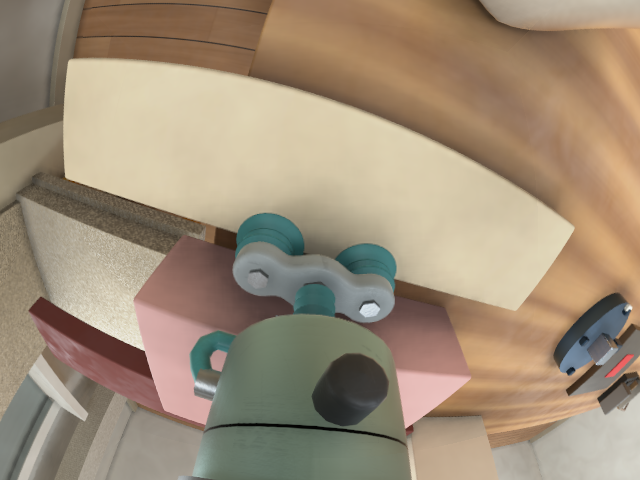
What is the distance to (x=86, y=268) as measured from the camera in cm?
52.3

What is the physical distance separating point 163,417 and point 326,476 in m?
3.457

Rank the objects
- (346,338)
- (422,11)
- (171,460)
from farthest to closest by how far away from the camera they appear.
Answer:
(171,460) → (422,11) → (346,338)

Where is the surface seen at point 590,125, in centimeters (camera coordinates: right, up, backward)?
(16.9, 7.2, -10.4)

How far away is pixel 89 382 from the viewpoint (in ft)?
4.546

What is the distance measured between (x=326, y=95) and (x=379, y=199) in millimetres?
53

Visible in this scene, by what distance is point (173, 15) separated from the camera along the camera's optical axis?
62.9cm

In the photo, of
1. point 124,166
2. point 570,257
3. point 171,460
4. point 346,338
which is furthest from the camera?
point 171,460

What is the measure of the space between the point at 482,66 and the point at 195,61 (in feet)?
3.095

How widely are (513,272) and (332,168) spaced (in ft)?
0.396

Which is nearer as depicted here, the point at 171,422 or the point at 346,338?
the point at 346,338

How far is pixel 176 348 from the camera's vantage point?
119 mm

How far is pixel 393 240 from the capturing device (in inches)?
4.99

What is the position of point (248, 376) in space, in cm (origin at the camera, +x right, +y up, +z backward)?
(-1.5, -2.9, -5.4)

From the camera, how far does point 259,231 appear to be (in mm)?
117

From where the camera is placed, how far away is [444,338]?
149 millimetres

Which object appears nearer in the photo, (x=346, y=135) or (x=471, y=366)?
(x=346, y=135)

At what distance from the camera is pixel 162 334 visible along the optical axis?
0.374ft

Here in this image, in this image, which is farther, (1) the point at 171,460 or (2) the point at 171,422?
(2) the point at 171,422

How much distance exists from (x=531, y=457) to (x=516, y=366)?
5.638m

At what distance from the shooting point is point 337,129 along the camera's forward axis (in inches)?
4.02

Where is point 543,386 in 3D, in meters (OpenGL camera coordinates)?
(0.318, -0.208, -0.266)

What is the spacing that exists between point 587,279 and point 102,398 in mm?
2231
